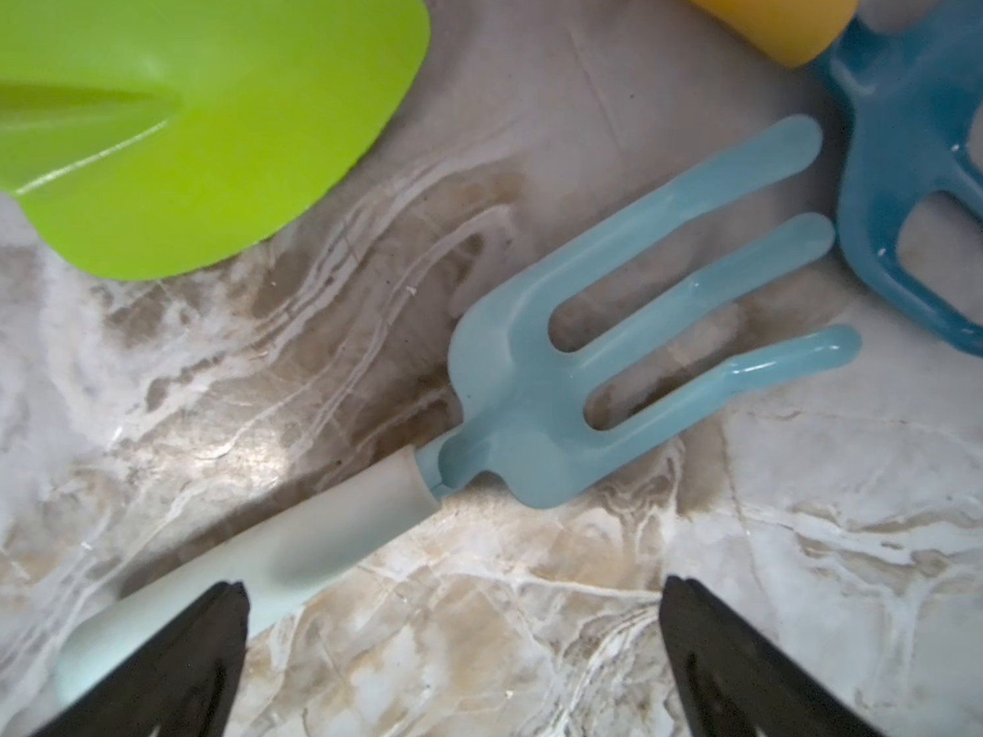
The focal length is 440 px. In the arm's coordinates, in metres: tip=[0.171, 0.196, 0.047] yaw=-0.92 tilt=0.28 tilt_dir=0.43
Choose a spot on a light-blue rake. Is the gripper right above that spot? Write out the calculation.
Light-blue rake: at (527, 396)
Where the gripper would land: (453, 506)
Gap right in the picture: about 0.020 m
Gap up in the picture: about 0.035 m
Picture right, in the arm's axes = (cos(yaw), sin(yaw)) = (cos(-0.92), sin(-0.92)) = (0.606, -0.796)
Picture up, in the arm's axes = (-sin(yaw), cos(yaw)) = (0.796, 0.606)
Move = gap right * picture right + gap up * picture up = 0.020 * (0.606, -0.796) + 0.035 * (0.796, 0.606) = (0.040, 0.005) m
New position = tip + move = (0.171, 0.196) + (0.040, 0.005) = (0.211, 0.201) m
Distance to move = sqrt(0.040^2 + 0.005^2) = 0.040 m
Lined up (within 0.02 m)? 0.040 >= 0.02, so no
